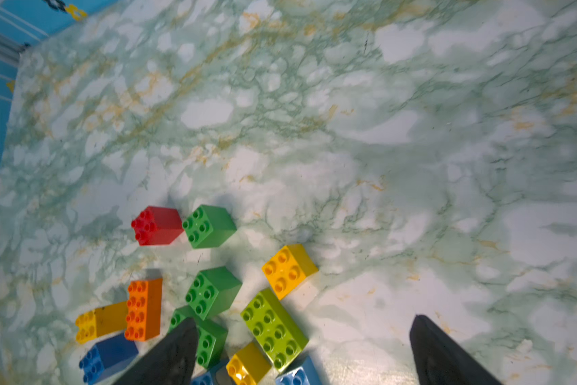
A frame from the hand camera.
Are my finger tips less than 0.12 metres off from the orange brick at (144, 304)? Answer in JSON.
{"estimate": false}

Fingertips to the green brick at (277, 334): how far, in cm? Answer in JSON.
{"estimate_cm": 13.4}

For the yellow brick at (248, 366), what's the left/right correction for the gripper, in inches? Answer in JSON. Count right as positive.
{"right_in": -1.9}

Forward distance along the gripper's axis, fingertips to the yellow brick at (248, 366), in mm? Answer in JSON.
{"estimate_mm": 62}

